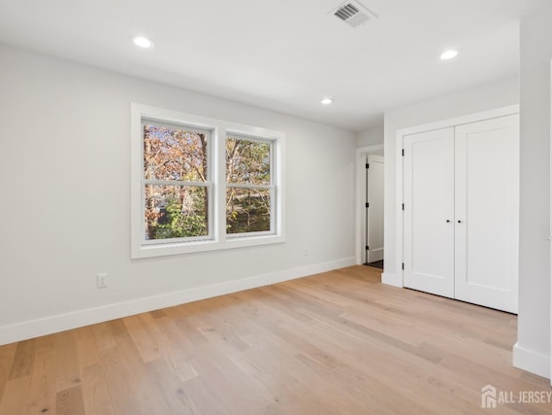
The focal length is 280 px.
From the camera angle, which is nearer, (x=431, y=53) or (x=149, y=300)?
(x=431, y=53)

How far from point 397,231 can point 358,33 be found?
2.67m

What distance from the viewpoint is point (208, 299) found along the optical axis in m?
3.34

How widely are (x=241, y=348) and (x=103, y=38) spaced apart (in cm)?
273

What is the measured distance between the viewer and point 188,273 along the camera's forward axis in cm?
327

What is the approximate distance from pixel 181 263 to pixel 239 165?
1.52m

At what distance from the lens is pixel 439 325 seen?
2674mm

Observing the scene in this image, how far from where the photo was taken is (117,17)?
2.00m

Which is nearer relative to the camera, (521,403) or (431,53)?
(521,403)

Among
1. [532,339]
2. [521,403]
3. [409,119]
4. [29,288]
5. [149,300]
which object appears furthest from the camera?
[409,119]

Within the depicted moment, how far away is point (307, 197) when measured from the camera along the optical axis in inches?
176

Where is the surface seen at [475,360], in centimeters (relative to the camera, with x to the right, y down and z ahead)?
(148, 113, 207)

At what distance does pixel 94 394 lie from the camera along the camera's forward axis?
169 centimetres

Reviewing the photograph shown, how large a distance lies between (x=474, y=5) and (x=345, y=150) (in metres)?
3.16

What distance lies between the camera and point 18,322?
2346 mm

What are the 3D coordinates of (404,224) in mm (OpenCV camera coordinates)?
(1781, 242, 3887)

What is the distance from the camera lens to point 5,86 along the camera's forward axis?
2.30 metres

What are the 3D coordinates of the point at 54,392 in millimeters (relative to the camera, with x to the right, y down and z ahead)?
(-1366, 1138, 1706)

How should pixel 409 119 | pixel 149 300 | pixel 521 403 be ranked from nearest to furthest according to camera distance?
pixel 521 403, pixel 149 300, pixel 409 119

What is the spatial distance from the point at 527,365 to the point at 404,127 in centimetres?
291

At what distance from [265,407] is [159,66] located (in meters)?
2.94

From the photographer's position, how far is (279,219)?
415cm

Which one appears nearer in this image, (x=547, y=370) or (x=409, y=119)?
(x=547, y=370)
